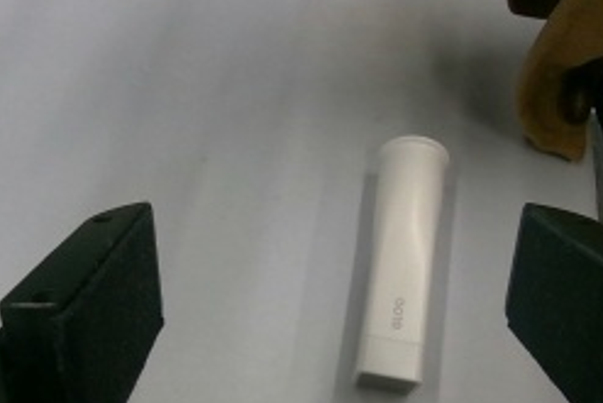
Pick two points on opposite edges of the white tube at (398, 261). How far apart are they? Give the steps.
True span ≈ 1.9 cm
Endpoints: (372, 259), (430, 265)
Span in the image = √((430 - 372)² + (265 - 259)²) = 58 px
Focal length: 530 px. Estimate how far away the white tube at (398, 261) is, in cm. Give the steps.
Depth = focal length · true span / span in the image = 530 · 1.9 / 58 = 17.4 cm
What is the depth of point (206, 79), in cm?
24.1
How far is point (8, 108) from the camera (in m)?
0.232
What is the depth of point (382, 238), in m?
0.184
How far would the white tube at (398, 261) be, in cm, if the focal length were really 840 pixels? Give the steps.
Depth = focal length · true span / span in the image = 840 · 1.9 / 58 = 27.5 cm
